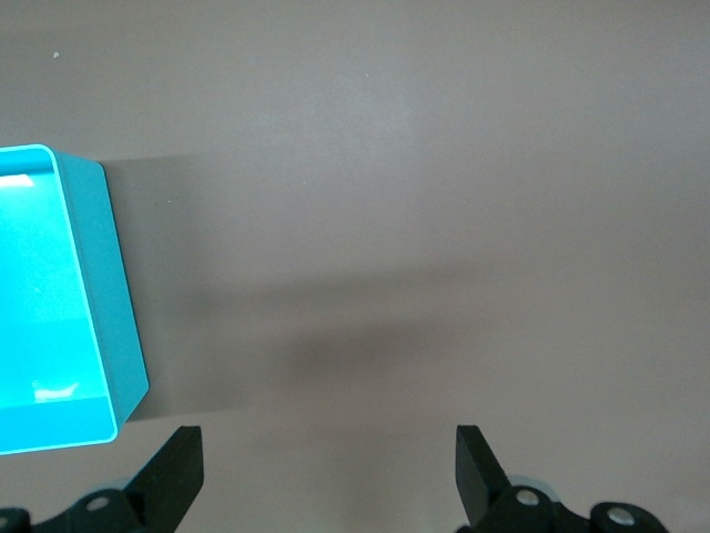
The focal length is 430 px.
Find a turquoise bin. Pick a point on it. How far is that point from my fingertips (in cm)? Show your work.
Where the fingertips would meet: at (331, 434), depth ≈ 16.4 cm
Turquoise bin: at (72, 366), depth ≈ 56.4 cm
Forward = object depth − fingertip depth = 56.4 − 16.4 = 40.0 cm
Right of the fingertips ≈ -36.8 cm
Down from the fingertips ≈ 6.4 cm
Total distance = √(forward² + right² + down²) = √(40.0² + (-36.8)² + 6.4²) = 54.7 cm
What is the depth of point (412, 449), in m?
0.60
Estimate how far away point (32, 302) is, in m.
0.54
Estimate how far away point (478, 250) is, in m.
0.54
